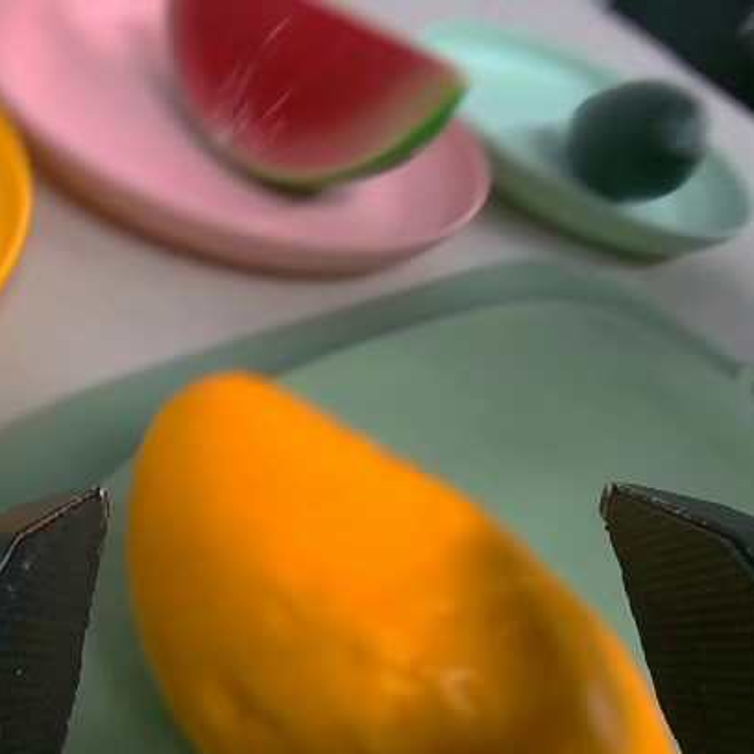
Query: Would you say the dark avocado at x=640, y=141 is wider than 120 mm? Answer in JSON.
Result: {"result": false}
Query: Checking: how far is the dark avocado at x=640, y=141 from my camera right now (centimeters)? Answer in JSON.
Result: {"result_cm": 33.3}
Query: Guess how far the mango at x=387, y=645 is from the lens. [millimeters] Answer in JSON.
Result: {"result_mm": 95}
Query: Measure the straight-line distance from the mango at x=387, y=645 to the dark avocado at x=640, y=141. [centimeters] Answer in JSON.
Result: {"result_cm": 32.7}
